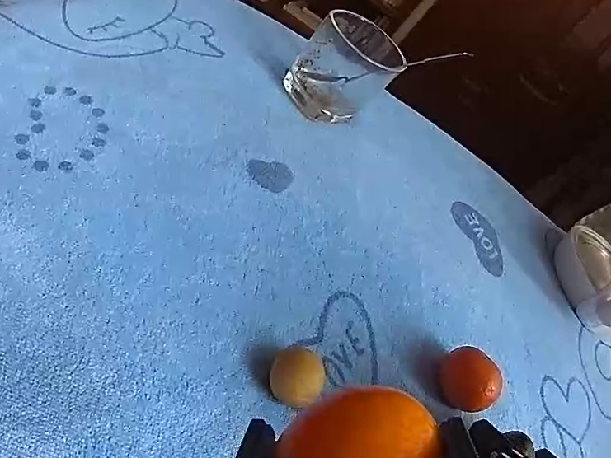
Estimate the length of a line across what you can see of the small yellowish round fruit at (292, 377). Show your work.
Actual size ≈ 2.4 cm
Edge pixels: (270, 377), (325, 377)
Size in pixels = 325 - 270 = 55 px
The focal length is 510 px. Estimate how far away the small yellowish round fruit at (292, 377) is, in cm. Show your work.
Distance from the camera = focal length × actual size / size in pixels = 510 × 2.4 / 55 = 22.3 cm
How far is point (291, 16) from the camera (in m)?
1.670
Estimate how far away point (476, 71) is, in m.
1.838
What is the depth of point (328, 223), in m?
0.313
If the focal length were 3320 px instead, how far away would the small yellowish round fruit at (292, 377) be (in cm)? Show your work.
Distance from the camera = focal length × actual size / size in pixels = 3320 × 2.4 / 55 = 144.9 cm
